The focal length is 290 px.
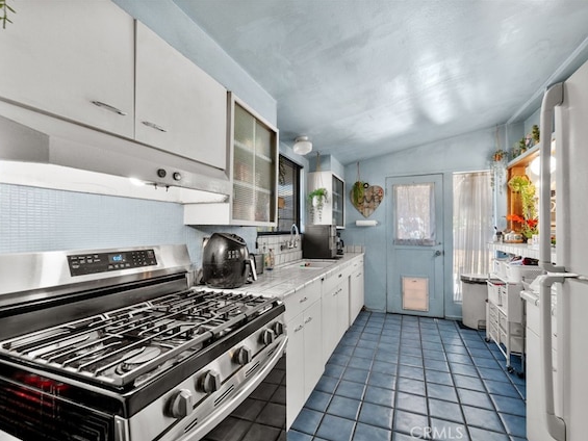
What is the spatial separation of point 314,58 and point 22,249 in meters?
1.83

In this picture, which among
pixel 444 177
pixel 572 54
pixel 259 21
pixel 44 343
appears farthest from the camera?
pixel 444 177

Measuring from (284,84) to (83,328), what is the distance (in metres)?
1.98

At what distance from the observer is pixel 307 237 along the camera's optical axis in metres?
3.65

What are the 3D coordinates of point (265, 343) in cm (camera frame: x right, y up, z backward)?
(-12, -52, -122)

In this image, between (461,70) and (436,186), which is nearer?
(461,70)

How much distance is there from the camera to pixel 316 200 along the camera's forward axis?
3779mm

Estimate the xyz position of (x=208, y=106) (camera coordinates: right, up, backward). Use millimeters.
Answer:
(-438, 590, -1518)

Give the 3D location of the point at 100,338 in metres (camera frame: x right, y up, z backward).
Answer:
(-0.62, -0.38, -0.96)

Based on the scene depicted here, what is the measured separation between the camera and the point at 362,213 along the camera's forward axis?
460 centimetres

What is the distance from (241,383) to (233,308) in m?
0.30

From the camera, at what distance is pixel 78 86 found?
3.06ft

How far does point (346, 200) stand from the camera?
15.4ft

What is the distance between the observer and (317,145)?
3551 mm

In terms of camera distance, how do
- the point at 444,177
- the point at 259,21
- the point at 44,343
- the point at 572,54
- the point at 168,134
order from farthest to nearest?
the point at 444,177 → the point at 572,54 → the point at 259,21 → the point at 168,134 → the point at 44,343

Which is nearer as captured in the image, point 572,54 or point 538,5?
point 538,5

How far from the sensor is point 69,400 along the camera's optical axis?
0.70 m

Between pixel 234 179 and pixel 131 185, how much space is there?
1.86 ft

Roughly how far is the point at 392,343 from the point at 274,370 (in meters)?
2.32

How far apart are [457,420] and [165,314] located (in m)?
1.97

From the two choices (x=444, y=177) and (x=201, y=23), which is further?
(x=444, y=177)

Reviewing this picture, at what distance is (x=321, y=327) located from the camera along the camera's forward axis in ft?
7.45

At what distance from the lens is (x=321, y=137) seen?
3.31 m
